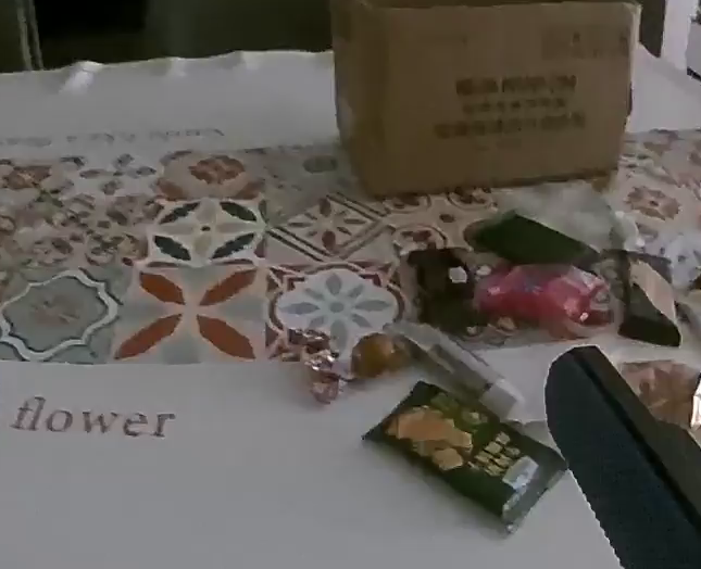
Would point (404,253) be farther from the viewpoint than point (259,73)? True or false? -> False.
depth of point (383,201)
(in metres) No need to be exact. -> 0.53 meters.
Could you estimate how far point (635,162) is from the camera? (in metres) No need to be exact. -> 0.58 meters.
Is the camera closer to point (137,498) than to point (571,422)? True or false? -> False.
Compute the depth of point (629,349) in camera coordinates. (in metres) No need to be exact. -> 0.38 meters.
